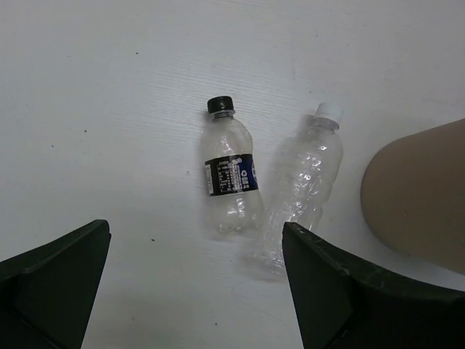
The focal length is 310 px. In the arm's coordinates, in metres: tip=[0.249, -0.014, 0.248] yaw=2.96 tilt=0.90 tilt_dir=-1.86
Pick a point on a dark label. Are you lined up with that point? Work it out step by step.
Dark label: pixel (231, 174)
Going straight down, the gripper lands at: (178, 208)
Gap right in the image ≈ 0.055 m
Gap up in the image ≈ 0.039 m
Image right, in the arm's axes = (cos(yaw), sin(yaw)) = (cos(2.96), sin(2.96)) = (-0.984, 0.181)
Image up, in the arm's axes = (-sin(yaw), cos(yaw)) = (-0.181, -0.984)
Move = gap right · image right + gap up · image up = 0.055 · (-0.984, 0.181) + 0.039 · (-0.181, -0.984) = (-0.061, -0.028) m
Goal = tip + move = (0.249, -0.014) + (-0.061, -0.028) = (0.188, -0.042) m
Distance to move = √((-0.061)² + (-0.028)²) = 0.067 m
Lined up (within 0.02 m)? 0.067 ≥ 0.02, so no
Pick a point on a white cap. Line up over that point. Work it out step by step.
White cap: pixel (330, 111)
Going straight down, the gripper lands at: (178, 208)
Gap right in the image ≈ 0.175 m
Gap up in the image ≈ 0.114 m
Image right, in the arm's axes = (cos(yaw), sin(yaw)) = (cos(2.96), sin(2.96)) = (-0.984, 0.181)
Image up, in the arm's axes = (-sin(yaw), cos(yaw)) = (-0.181, -0.984)
Move = gap right · image right + gap up · image up = 0.175 · (-0.984, 0.181) + 0.114 · (-0.181, -0.984) = (-0.193, -0.081) m
Goal = tip + move = (0.249, -0.014) + (-0.193, -0.081) = (0.056, -0.095) m
Distance to move = √((-0.193)² + (-0.081)²) = 0.209 m
Lined up before the move (within 0.02 m)? 0.209 ≥ 0.02, so no
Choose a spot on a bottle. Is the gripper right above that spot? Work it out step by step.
Bottle: pixel (236, 206)
Going straight down, the gripper lands at: (178, 208)
Gap right in the image ≈ 0.062 m
Gap up in the image ≈ 0.004 m
Image right, in the arm's axes = (cos(yaw), sin(yaw)) = (cos(2.96), sin(2.96)) = (-0.984, 0.181)
Image up, in the arm's axes = (-sin(yaw), cos(yaw)) = (-0.181, -0.984)
Move = gap right · image right + gap up · image up = 0.062 · (-0.984, 0.181) + 0.004 · (-0.181, -0.984) = (-0.062, 0.007) m
Goal = tip + move = (0.249, -0.014) + (-0.062, 0.007) = (0.187, -0.007) m
Distance to move = √((-0.062)² + 0.007²) = 0.062 m
Lined up (within 0.02 m)? 0.062 ≥ 0.02, so no
